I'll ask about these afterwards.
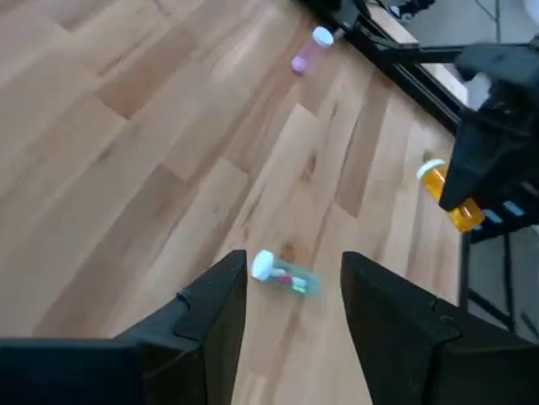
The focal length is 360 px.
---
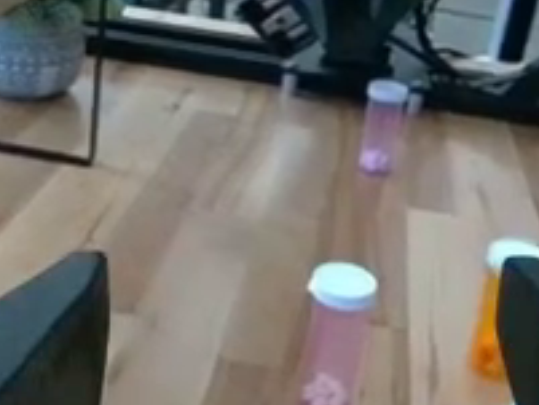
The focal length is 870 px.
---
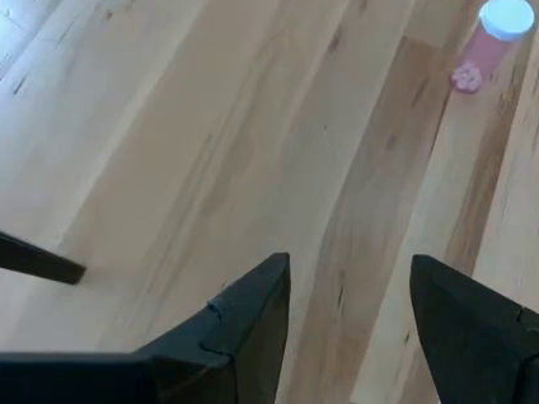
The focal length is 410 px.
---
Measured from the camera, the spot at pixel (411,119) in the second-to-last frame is 711 mm away.
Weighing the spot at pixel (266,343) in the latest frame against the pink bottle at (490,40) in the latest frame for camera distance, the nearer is the spot at pixel (266,343) in the latest frame.
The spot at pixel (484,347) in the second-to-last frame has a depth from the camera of 411 mm.
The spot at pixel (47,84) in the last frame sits 275 mm from the camera.
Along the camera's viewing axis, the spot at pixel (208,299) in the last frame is 228 mm out.
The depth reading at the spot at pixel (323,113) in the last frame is 258 mm.
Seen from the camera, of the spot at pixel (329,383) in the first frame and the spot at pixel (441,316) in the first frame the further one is the spot at pixel (329,383) in the first frame.
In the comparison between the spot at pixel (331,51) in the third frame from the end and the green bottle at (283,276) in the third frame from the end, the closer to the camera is the green bottle at (283,276) in the third frame from the end.
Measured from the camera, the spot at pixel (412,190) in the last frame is 239 mm away.
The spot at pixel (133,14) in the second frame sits 839 mm from the camera.
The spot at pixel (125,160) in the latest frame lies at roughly 256 mm from the camera.
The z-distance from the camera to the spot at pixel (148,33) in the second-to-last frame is 794 mm.
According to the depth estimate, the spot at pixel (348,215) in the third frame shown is 237 mm from the camera.
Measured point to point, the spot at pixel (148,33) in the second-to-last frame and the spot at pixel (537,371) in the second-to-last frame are 732 mm apart.
